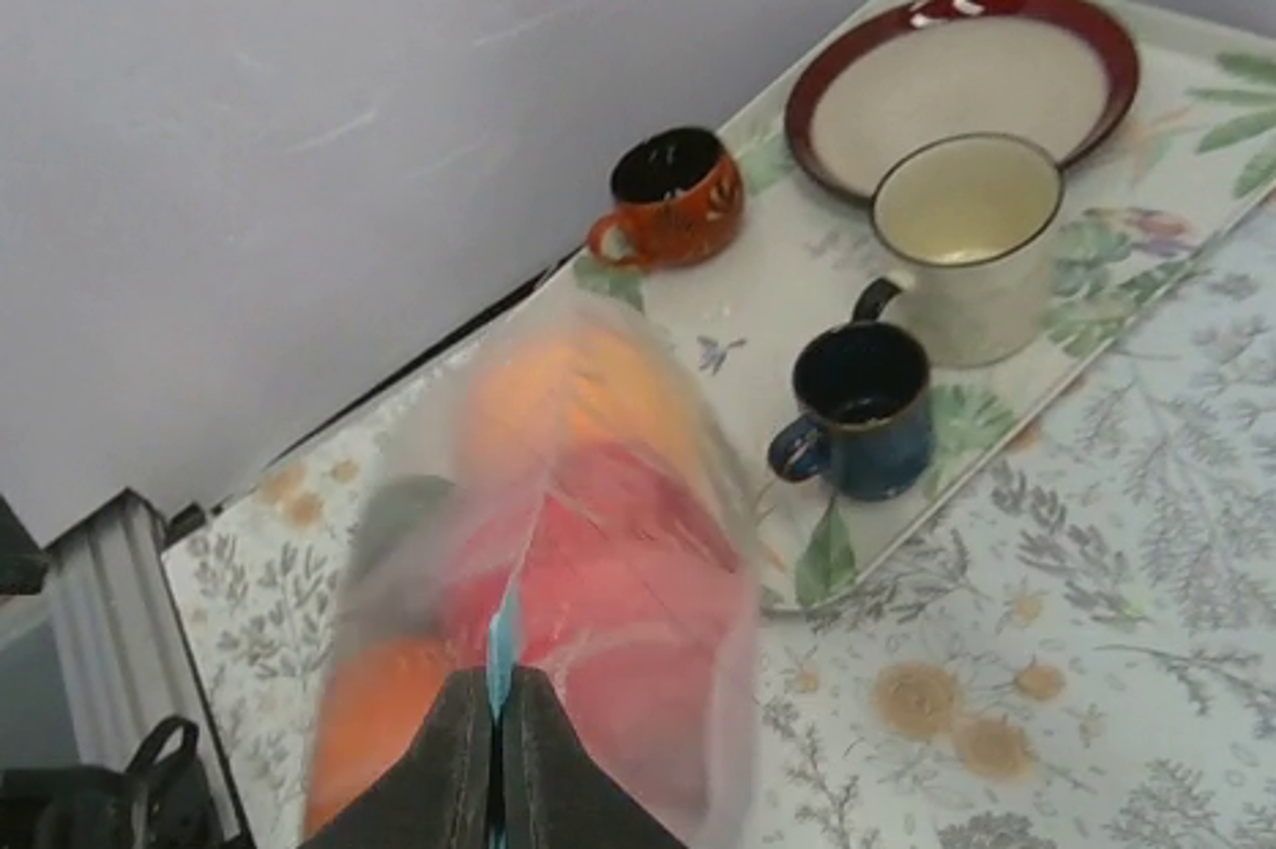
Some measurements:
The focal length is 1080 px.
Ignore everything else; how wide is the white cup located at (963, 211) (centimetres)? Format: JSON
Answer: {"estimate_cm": 8.6}
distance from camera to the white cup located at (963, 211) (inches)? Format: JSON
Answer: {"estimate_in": 21.3}
